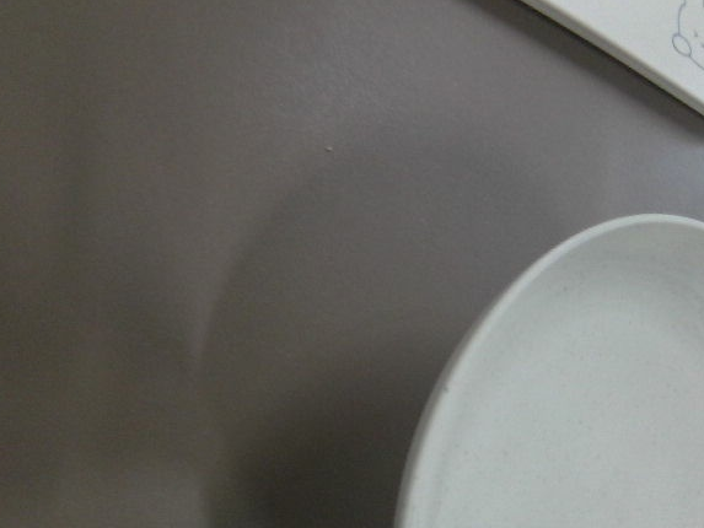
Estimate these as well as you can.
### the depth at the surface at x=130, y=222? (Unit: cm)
17.6 cm.

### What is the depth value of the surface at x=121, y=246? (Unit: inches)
6.9 in.

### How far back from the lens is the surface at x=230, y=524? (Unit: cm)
18.2 cm.

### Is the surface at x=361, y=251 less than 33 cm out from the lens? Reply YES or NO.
YES.

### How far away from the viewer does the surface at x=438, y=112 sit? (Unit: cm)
24.0 cm.

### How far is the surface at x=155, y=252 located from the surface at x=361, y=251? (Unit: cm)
7.5 cm.

